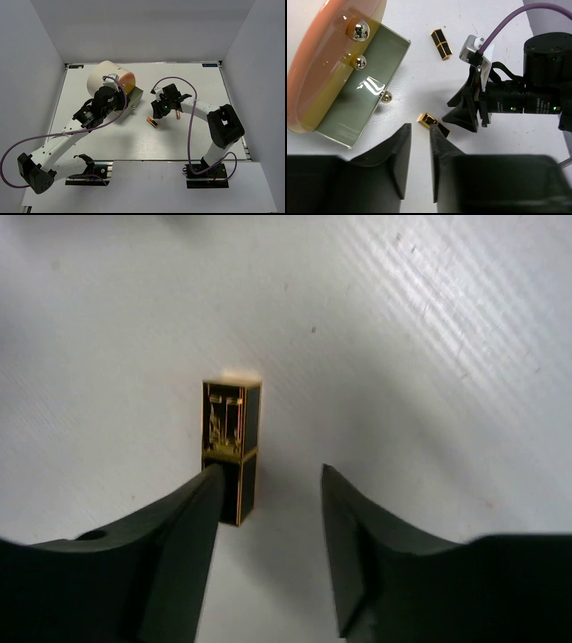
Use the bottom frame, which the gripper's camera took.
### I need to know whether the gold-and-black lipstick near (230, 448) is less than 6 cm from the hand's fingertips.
Yes.

